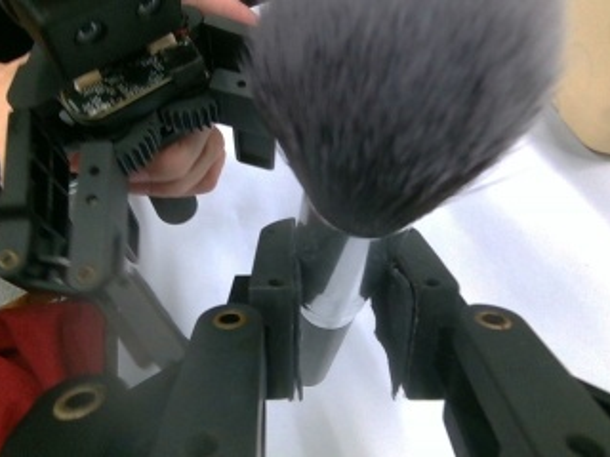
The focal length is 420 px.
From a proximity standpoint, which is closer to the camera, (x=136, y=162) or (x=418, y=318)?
(x=418, y=318)

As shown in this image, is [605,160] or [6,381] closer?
[605,160]

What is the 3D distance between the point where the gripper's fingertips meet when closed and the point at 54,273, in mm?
85

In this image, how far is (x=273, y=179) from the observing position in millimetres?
302

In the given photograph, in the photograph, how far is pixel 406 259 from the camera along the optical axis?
8.3 centimetres

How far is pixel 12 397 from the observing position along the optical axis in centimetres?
28.5

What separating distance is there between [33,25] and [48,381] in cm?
28.1

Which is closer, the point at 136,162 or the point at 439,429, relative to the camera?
the point at 136,162

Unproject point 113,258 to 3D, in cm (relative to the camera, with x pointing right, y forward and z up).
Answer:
(-5.7, 12.2, -0.9)

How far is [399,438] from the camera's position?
19.9 cm

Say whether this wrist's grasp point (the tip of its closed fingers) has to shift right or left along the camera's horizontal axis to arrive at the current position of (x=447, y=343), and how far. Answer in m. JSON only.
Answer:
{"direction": "right", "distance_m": 0.018}

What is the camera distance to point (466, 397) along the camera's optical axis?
0.219 feet

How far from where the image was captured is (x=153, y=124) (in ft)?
0.493

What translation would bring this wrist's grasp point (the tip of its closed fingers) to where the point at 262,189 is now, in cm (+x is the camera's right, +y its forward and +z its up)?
(-3.8, 18.8, 3.5)

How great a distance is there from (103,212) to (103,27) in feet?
0.193

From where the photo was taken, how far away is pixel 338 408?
21.2cm

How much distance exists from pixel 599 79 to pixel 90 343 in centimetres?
40.6

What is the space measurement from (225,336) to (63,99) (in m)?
0.112

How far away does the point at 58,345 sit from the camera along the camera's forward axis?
33.3 centimetres

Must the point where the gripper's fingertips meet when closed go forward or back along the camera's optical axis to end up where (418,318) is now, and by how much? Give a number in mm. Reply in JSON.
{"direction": "back", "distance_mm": 37}

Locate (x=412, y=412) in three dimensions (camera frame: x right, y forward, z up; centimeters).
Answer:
(5.3, 20.3, -9.0)

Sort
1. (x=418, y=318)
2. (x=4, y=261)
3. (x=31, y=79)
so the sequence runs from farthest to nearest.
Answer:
1. (x=31, y=79)
2. (x=4, y=261)
3. (x=418, y=318)

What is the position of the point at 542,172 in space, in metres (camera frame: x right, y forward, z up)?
(0.147, 0.257, 0.035)

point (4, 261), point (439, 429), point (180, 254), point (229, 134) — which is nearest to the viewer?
point (4, 261)

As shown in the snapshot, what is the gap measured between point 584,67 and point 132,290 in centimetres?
25.8

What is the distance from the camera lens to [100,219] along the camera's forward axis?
0.123 meters

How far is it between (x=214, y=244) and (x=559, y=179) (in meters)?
0.223
